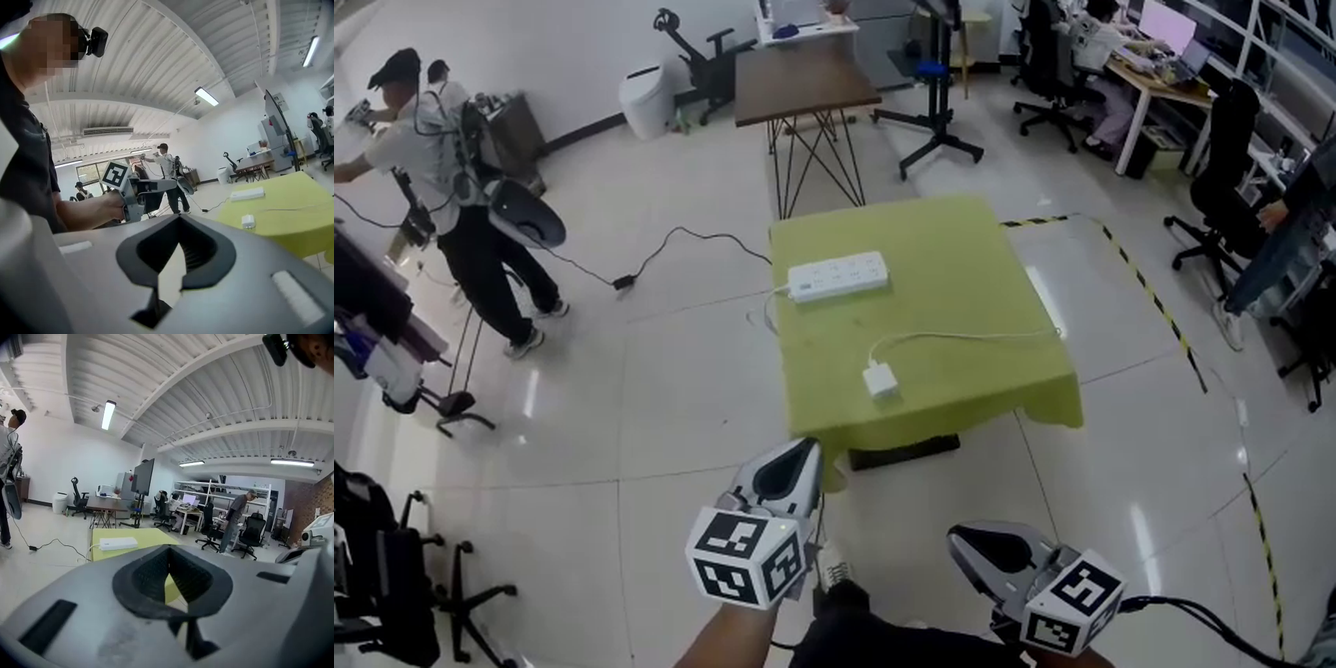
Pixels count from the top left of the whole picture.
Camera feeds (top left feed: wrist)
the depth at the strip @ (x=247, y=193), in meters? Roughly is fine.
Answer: 0.49 m
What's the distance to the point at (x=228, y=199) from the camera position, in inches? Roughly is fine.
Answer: 23 in
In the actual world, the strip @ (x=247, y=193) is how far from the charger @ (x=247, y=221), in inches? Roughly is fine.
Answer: 10 in
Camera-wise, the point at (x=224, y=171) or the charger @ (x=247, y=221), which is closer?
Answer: the charger @ (x=247, y=221)
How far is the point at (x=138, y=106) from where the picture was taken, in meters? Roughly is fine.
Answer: 2.10 m
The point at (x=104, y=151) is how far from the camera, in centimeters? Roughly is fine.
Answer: 429 cm
